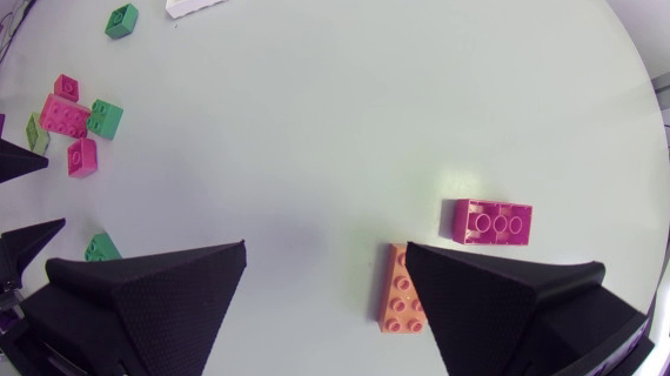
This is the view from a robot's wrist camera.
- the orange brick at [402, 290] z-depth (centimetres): 16.3
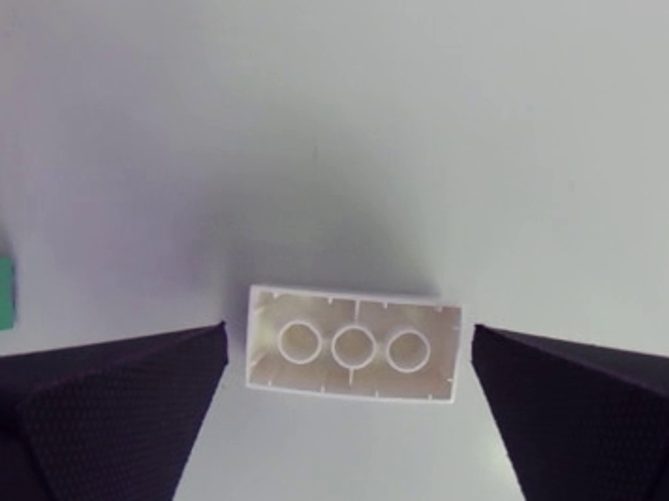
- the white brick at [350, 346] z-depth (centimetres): 11.5
